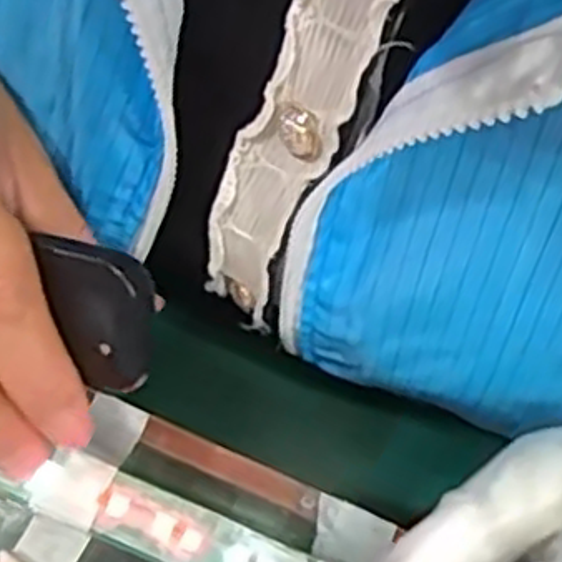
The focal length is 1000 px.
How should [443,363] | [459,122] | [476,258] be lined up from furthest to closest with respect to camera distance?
[443,363], [476,258], [459,122]

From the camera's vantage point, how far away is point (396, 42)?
22.0 centimetres

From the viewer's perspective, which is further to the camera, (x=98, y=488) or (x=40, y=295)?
(x=98, y=488)

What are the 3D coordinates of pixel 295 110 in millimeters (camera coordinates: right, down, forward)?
(4, -42, 251)

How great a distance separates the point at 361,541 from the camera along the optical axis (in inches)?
11.67

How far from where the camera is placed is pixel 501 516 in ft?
0.826

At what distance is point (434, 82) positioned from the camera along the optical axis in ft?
0.692

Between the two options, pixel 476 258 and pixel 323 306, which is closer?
pixel 476 258

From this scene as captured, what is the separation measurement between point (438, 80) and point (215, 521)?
0.135 metres

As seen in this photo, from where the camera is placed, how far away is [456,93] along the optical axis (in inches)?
8.04

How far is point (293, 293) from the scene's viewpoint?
288 mm

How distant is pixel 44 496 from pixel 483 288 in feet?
0.427

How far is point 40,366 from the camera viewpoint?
243mm

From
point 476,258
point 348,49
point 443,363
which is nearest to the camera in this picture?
point 348,49

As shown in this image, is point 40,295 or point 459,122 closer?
point 459,122

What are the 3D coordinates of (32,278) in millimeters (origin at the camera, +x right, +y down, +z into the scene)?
(-60, -1, 241)

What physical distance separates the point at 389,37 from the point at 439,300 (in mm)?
77

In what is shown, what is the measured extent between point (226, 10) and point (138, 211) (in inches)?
2.89

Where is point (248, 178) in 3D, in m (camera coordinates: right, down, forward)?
(-0.009, -0.027, 0.270)

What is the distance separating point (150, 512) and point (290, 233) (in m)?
0.085

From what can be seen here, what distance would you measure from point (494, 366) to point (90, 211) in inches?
4.95

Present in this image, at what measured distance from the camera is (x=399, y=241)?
262 millimetres

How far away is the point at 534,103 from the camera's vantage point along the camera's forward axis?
7.53 inches
